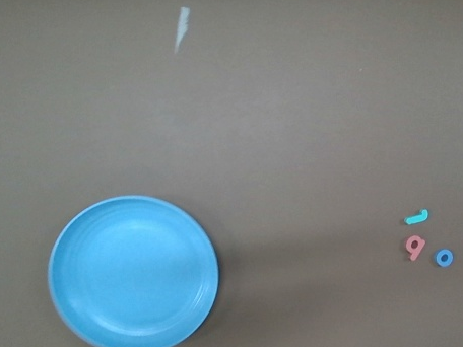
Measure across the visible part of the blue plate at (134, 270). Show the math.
Real size ≈ 19.6 cm
Edge pixels: (49, 275), (217, 275)
Apparent size = 217 − 49 = 168 px
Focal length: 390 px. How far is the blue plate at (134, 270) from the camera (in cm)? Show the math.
Depth = focal length × real size / apparent size = 390 × 19.6 / 168 = 45.5 cm
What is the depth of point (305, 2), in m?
0.488
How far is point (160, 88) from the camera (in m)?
0.476
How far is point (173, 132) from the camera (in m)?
0.484
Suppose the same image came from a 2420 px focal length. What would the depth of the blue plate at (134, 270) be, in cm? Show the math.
Depth = focal length × real size / apparent size = 2420 × 19.6 / 168 = 282.3 cm
